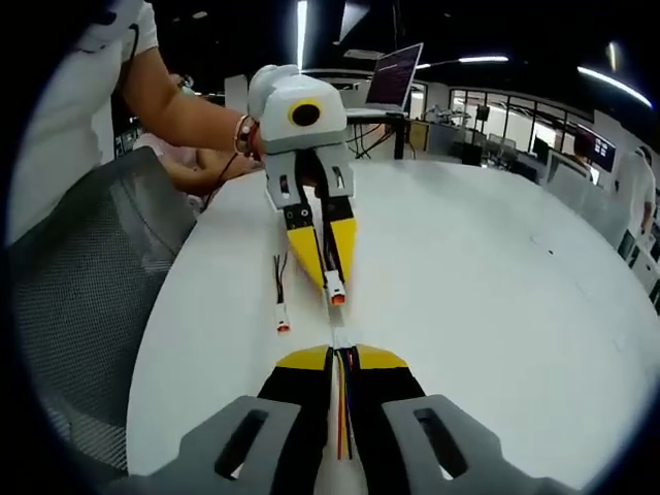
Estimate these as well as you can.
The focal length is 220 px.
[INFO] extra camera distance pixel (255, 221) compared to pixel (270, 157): 129 mm
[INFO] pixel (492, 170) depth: 669 mm
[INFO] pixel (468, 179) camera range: 517 mm
